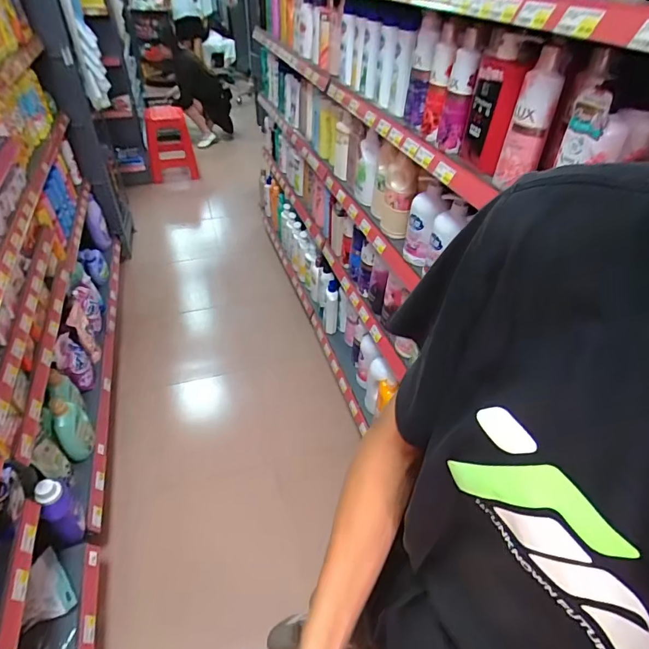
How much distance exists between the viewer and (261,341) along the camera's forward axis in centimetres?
211.1

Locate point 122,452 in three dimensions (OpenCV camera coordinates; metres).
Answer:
(-0.748, 0.474, 1.620)

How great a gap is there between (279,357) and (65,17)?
1.832 meters

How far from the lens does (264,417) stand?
2.095 meters

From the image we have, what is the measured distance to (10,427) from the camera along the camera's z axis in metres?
1.023

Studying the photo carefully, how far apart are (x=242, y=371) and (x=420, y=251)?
1.219 m

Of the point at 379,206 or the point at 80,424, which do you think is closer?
the point at 379,206

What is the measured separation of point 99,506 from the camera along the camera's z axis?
135.0cm

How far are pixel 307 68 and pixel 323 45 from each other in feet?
0.286

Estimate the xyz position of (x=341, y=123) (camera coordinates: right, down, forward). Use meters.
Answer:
(0.055, -0.637, 1.391)

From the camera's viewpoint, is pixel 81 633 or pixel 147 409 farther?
pixel 147 409

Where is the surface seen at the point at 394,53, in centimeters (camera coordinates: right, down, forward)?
(16.6, -64.7, 104.5)

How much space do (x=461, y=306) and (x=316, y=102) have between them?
1.562 m

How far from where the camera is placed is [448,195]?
940 millimetres

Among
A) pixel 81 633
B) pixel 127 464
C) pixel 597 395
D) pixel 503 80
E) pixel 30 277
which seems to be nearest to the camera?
pixel 597 395

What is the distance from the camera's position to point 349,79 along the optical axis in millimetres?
1299

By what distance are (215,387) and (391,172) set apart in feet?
4.207

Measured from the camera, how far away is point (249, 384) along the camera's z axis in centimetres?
207.7

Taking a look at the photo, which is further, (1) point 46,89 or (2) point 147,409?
(1) point 46,89

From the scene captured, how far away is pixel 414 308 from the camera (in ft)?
1.309

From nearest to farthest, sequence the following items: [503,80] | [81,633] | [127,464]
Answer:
[503,80] → [81,633] → [127,464]

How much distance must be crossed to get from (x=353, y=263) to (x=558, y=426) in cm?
134.9

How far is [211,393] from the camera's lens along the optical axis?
6.535ft
